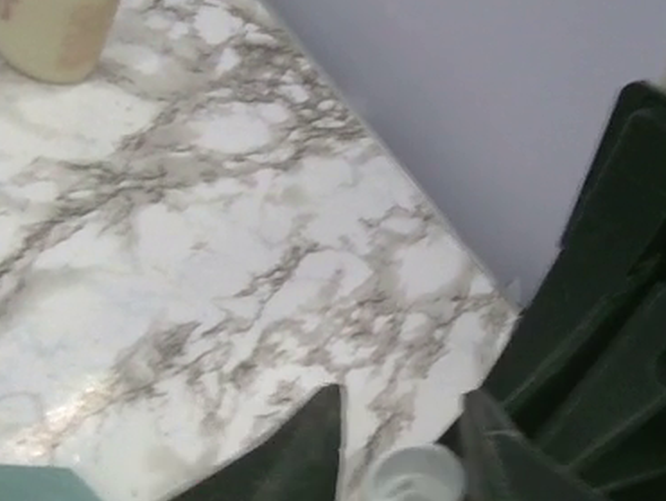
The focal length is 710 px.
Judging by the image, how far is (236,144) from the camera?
0.653m

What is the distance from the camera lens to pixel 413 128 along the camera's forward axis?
0.775 meters

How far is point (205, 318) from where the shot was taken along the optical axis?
1.813 ft

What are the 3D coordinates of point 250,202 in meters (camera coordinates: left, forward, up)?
(0.069, 0.629, 0.041)

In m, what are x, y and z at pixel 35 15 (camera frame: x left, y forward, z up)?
(0.203, 0.532, 0.161)

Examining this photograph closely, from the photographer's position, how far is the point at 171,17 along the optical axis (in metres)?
0.690

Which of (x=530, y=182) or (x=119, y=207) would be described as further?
(x=530, y=182)

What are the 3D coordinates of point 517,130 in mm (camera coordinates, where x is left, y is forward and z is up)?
(-186, 701, 121)

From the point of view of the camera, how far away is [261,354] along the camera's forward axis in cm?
56.1

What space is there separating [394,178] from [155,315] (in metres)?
0.306

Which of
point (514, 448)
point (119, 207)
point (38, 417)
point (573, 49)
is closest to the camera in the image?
point (514, 448)

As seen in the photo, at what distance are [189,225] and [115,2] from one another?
16.8 cm

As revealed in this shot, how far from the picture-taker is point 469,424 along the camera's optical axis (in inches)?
4.58

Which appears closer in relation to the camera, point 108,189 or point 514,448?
point 514,448

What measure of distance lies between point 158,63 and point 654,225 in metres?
0.576

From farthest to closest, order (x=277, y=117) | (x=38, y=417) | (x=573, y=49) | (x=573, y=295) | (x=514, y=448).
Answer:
(x=277, y=117)
(x=573, y=49)
(x=38, y=417)
(x=573, y=295)
(x=514, y=448)

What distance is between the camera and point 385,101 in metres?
0.783

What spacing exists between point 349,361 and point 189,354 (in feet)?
0.450

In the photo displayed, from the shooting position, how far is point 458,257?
72.9 cm

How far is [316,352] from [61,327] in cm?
19.2

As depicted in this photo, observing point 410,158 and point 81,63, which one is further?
point 410,158

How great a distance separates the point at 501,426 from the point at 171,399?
0.426 m

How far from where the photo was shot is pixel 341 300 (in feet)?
2.052
